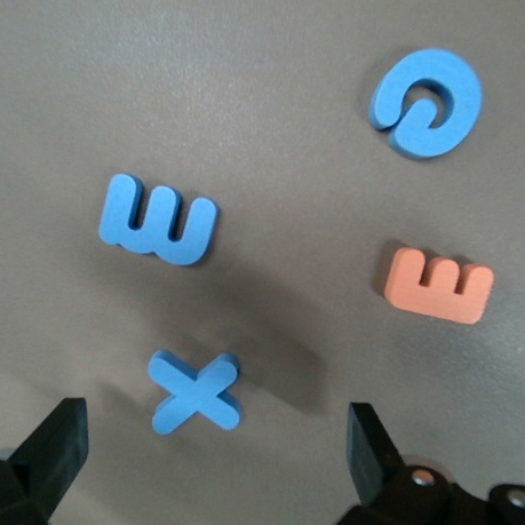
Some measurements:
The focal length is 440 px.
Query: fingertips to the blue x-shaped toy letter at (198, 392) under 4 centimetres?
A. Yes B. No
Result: A.
